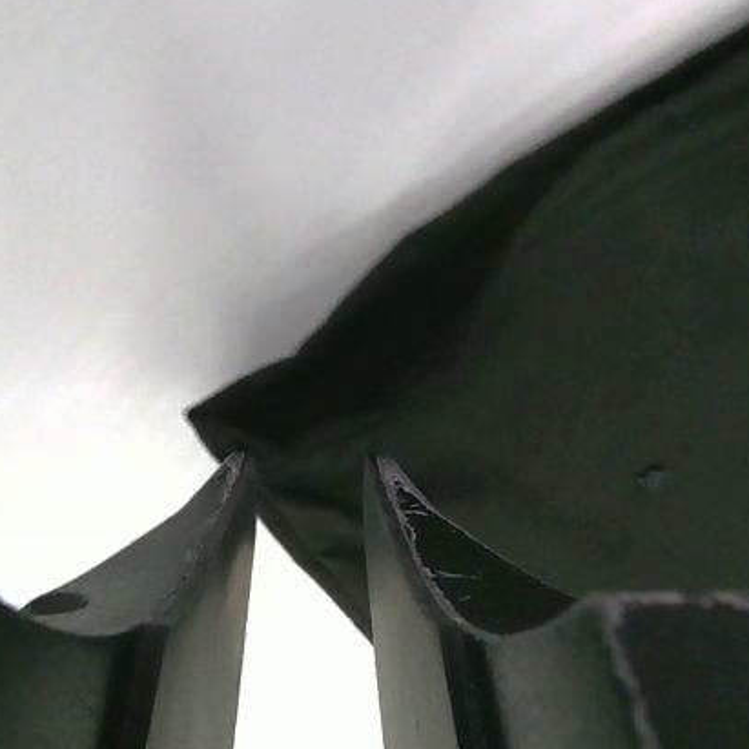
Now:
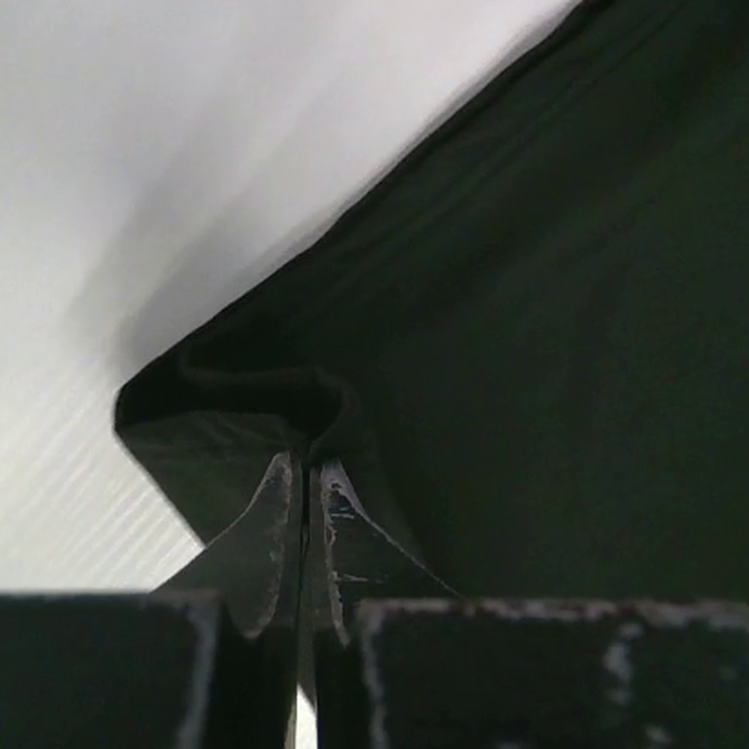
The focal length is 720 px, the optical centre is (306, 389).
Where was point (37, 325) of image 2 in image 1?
[344, 170]
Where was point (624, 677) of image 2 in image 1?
on the gripper
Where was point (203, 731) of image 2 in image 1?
on the gripper
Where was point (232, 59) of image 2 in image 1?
out of view
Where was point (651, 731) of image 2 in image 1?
on the gripper
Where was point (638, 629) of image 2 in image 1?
on the gripper
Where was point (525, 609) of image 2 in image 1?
on the gripper
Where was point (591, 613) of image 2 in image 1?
on the gripper
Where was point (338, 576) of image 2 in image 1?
on the gripper
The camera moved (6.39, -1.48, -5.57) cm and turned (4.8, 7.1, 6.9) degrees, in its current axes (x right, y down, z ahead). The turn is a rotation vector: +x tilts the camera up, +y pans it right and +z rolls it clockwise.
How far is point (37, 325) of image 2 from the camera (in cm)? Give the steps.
In image 1: (344, 170)
Lens distortion: small
Corrected for the turn = (344, 170) rotated by (-4.8, -7.1, -6.9) degrees = (232, 236)
Shift in x = 232 - 37 = 195 px
Pixels from centre = 232 - 306 = -74 px
Depth = (focal length · move right - pixels from centre · move ahead) / shift = (720 · 6.39 - (-74) · (-5.57)) / 195 = (4600.8 - 412.18) / 195 = 4188.62 / 195 = 21.5 cm
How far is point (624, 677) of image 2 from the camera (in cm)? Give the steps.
In image 1: it moves with the camera, so can't triangulate
Depth ≈ 3.3 cm
